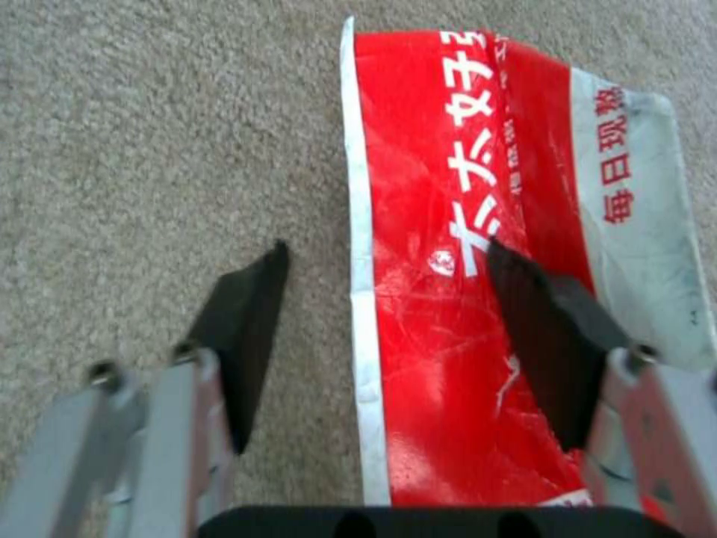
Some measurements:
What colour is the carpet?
The carpet is a greyish beige.
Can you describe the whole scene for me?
A flattened red and white paper bag or wrapper printed with Chinese characters lies on a beige-grey carpet. In the foreground, a gripper with two dark fingers and metallic linkages reaches in from the bottom, with its right finger over the packaging and its left finger over bare carpet.
How far away does the wrapper at [478, 223] sit from the point where this was shot? A rough figure will do. Don't use digits.
one hundred twenty-eight millimetres
how far away is the short-pile carpet floor at [149, 134] from the wrapper at [478, 223]
A rough figure will do. Don't use digits.
one hundred fourteen millimetres
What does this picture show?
It shows a two-fingered gripper held above a red and white piece of packaging with Chinese writing, lying on a carpet.
How far into the scene is the short-pile carpet floor at [149, 134], counting from the camera? A rough figure will do. Don't use digits.
one hundred twenty-one millimetres
